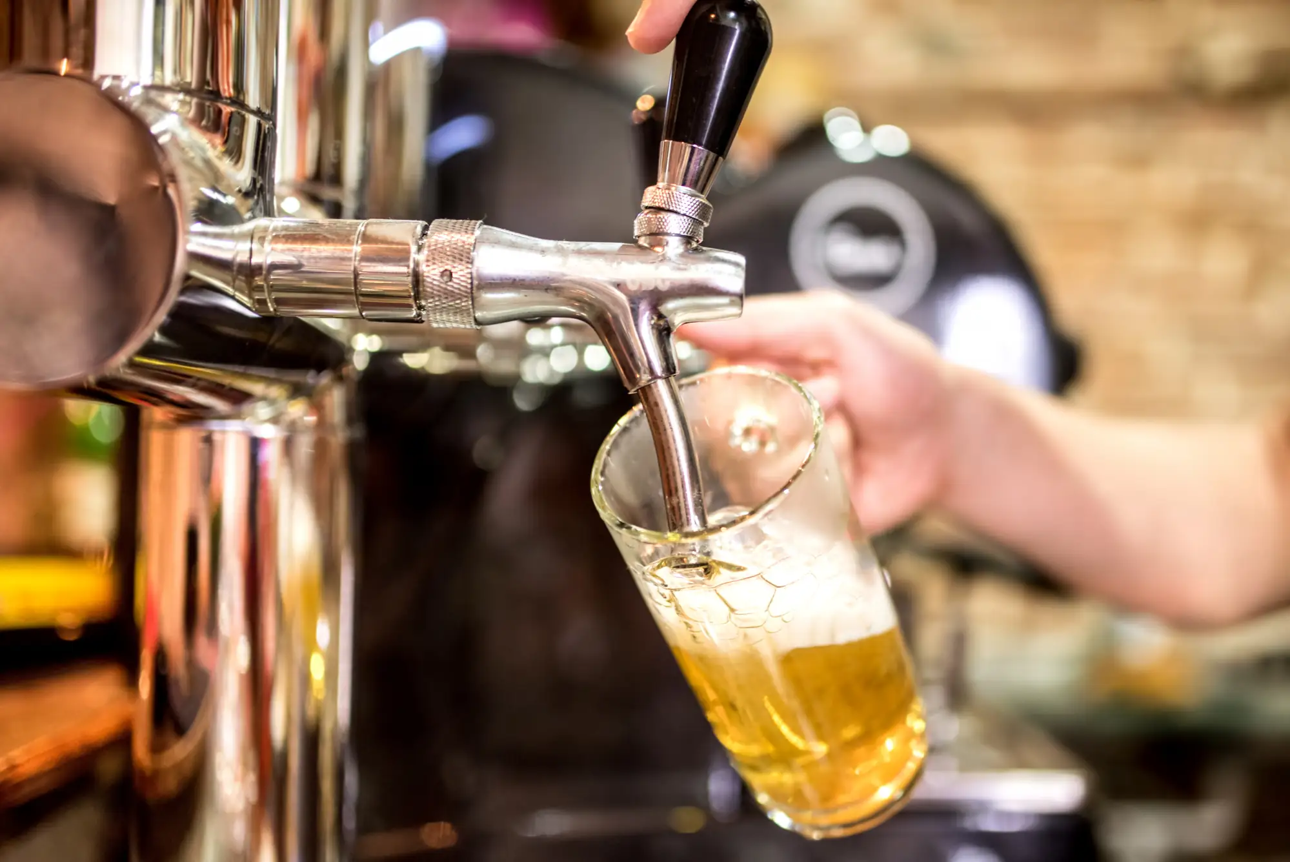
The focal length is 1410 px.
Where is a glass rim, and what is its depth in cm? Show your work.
Position in the image: (725, 525)
Edge pixels: (599, 513), (821, 409)
Apparent span = sqrt((821 - 599)^2 + (513 - 409)^2) = 245 px
Actual span: about 7.1 cm
Distance from the camera = focal length * actual span / apparent span = 1410 * 7.1 / 245 = 40.9 cm
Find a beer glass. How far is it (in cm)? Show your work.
Position in the image: (774, 604)
Edge pixels: (685, 383), (863, 829)
Apparent span = sqrt((863 - 685)^2 + (829 - 383)^2) = 480 px
Actual span: about 15.0 cm
Distance from the camera = focal length * actual span / apparent span = 1410 * 15.0 / 480 = 44.1 cm
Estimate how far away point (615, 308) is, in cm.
37.8
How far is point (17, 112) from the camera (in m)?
0.35
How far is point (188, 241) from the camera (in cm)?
35.3
